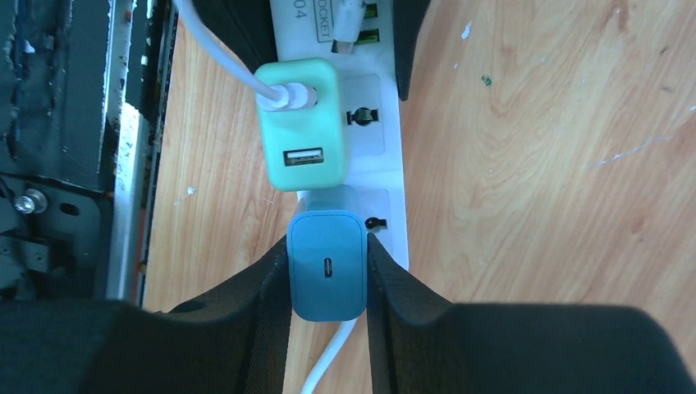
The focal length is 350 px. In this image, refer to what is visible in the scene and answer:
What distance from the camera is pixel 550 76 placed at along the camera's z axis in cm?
17.2

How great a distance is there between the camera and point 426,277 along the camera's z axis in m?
0.202

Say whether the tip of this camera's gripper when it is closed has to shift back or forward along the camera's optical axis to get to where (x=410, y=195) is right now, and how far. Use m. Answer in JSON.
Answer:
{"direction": "forward", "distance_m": 0.041}

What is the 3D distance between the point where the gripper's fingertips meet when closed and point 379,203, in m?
0.028

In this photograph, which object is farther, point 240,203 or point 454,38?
point 240,203

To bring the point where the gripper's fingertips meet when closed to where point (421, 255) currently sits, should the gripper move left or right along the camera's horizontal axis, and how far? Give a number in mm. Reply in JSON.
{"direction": "right", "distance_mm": 49}

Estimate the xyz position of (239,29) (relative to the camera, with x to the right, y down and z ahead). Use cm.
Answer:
(-3.5, -5.5, 11.7)

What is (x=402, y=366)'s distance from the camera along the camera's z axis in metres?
0.061

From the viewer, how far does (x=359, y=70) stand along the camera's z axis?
0.144 metres

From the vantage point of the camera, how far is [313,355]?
0.718 feet

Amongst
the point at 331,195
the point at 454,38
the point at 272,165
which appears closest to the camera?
the point at 272,165

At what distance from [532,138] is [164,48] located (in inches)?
7.58

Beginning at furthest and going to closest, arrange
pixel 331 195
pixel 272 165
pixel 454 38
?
pixel 454 38, pixel 331 195, pixel 272 165

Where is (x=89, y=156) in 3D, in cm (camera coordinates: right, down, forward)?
(-14.0, -2.1, 19.2)

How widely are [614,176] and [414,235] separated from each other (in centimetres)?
10.9

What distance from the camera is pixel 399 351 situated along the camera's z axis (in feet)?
0.206

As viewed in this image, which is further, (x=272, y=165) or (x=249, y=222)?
(x=249, y=222)

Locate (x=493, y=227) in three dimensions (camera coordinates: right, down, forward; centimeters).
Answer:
(8.2, 1.8, 19.3)

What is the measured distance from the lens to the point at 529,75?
17.2 cm

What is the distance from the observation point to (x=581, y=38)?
16.7 centimetres

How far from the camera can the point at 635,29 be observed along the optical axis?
0.542 ft

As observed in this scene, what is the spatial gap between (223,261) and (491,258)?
153 mm

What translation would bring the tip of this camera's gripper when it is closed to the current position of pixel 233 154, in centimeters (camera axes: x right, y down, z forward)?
(-5.3, -4.1, 3.9)

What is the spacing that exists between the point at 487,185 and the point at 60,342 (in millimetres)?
186

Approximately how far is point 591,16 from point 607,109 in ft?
0.149

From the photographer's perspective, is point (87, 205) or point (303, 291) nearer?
point (303, 291)

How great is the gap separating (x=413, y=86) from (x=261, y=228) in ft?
0.364
